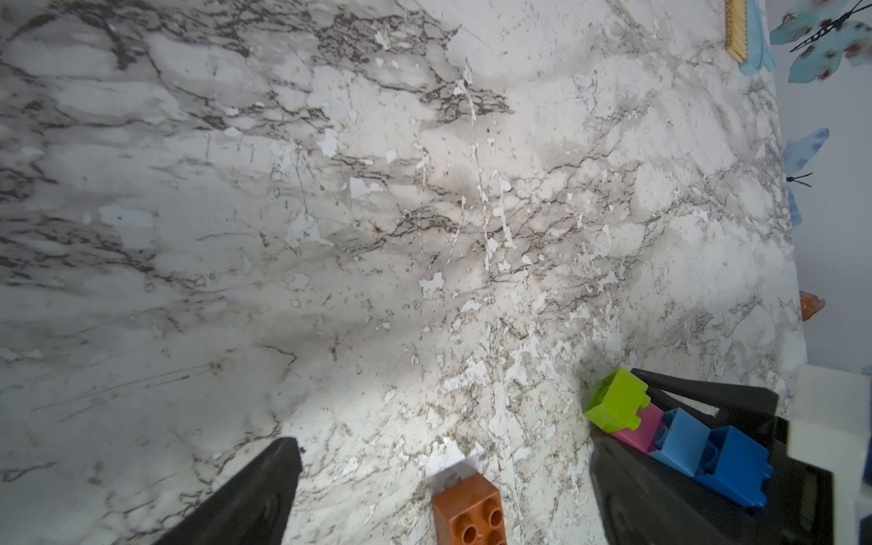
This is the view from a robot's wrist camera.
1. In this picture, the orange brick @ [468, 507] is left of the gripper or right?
right
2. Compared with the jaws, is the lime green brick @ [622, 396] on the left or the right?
right
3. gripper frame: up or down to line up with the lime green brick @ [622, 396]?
down
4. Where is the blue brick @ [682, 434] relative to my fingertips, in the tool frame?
right 14.6 cm; down 7.3 cm; forward 6.1 cm
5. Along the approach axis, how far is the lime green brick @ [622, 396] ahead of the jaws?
8.1 cm
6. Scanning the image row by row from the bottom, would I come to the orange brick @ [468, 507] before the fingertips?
yes
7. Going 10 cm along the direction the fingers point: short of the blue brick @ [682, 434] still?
no
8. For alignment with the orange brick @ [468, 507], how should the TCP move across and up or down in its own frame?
right 1.4 cm; down 7.7 cm
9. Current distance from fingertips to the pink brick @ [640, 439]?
16.7 cm
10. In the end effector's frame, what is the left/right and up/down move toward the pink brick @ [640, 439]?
right 12.7 cm; down 8.5 cm
